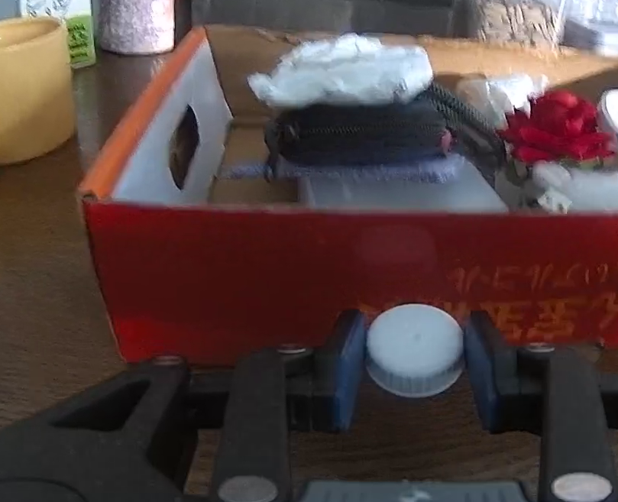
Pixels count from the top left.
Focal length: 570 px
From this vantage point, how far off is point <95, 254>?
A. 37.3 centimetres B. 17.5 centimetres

B.

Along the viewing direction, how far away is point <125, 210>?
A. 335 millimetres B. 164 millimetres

B.

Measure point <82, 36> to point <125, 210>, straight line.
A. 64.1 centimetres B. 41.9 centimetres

B.

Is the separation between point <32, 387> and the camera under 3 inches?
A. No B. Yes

A.

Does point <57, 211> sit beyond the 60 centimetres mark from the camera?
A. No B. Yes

A.

